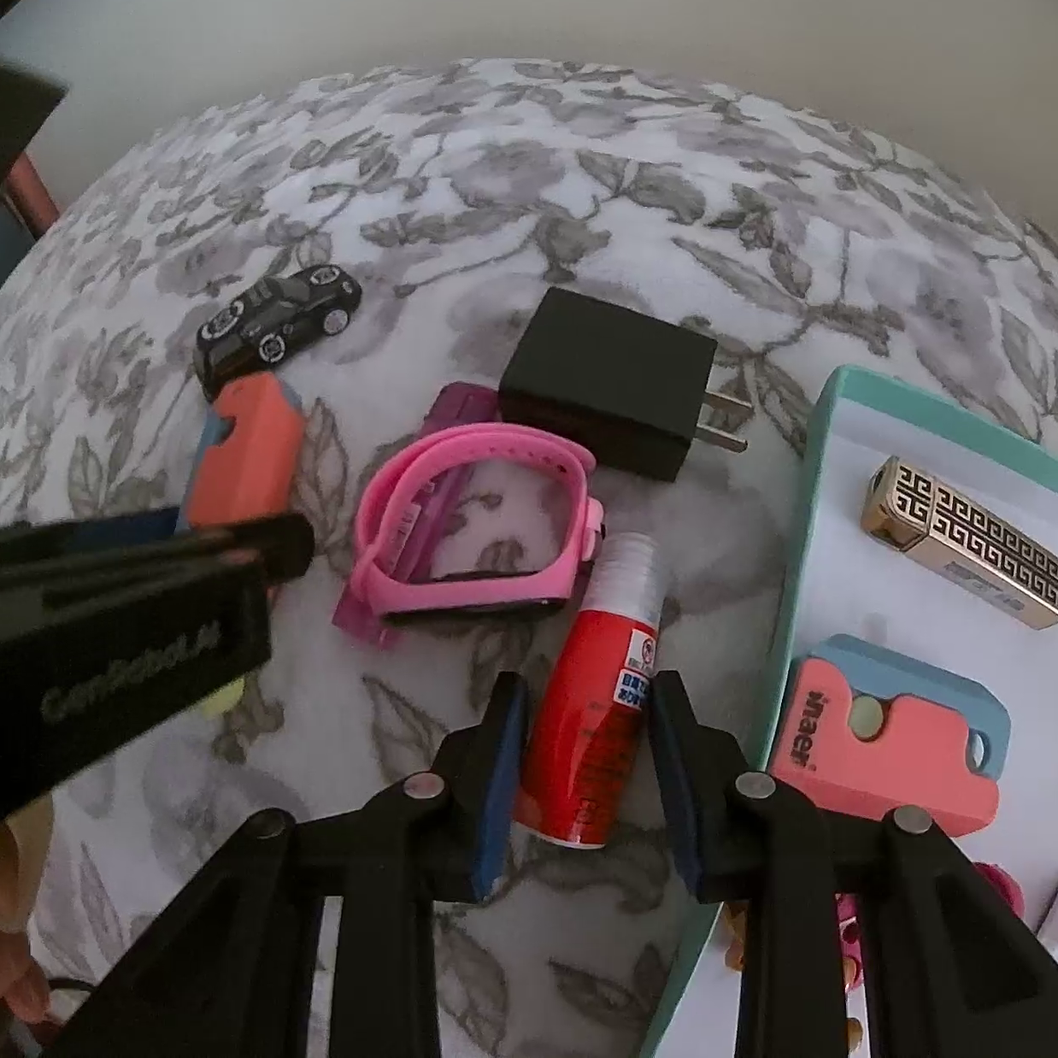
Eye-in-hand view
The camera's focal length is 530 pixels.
Operator: Is this statement false or true: the pink wristband is not to the left of the white cap seen at (631, 578)?
Robot: false
Operator: If the pink wristband tows the white cap seen at (631, 578) behind it, which way is the pair heading in the image, left or right?
Robot: left
Operator: Which would you need a bigger bag to carry, the pink wristband or the white cap seen at (631, 578)?
Robot: the pink wristband
Operator: Which would need a smaller patch of clear table to be put down, the pink wristband or the white cap seen at (631, 578)?
Robot: the white cap
